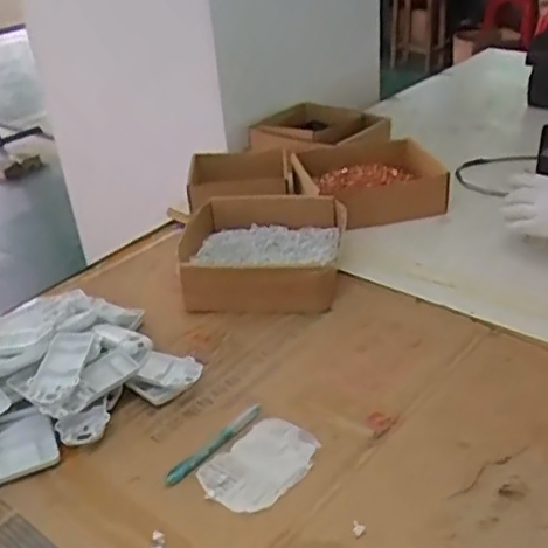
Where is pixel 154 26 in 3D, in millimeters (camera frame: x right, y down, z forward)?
(-219, -455, 1291)

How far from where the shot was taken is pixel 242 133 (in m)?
1.193

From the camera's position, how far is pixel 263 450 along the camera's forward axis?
66.9 cm

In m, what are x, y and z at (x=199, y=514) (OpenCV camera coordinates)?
(-0.066, 0.213, 0.609)

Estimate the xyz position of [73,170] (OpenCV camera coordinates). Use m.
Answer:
(-0.450, -0.233, 1.569)

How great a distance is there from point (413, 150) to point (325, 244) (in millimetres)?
240

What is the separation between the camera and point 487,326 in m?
0.794

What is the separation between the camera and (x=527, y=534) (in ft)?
1.894

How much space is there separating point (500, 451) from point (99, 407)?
395 mm

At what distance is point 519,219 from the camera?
87.4cm

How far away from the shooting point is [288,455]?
660mm

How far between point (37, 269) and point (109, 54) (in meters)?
0.937

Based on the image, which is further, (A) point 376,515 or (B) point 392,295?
(B) point 392,295

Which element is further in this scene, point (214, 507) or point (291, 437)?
point (291, 437)

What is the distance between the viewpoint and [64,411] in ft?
2.205

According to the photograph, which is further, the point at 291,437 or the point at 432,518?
the point at 291,437

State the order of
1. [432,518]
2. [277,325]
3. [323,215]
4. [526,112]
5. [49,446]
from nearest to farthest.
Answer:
[432,518], [49,446], [277,325], [323,215], [526,112]

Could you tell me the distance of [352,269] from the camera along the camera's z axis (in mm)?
908

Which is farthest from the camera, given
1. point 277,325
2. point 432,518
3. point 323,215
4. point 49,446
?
point 323,215

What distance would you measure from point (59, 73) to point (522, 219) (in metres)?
1.043

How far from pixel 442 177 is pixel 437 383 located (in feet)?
1.223

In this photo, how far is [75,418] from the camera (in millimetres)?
701

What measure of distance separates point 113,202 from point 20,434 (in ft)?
3.217
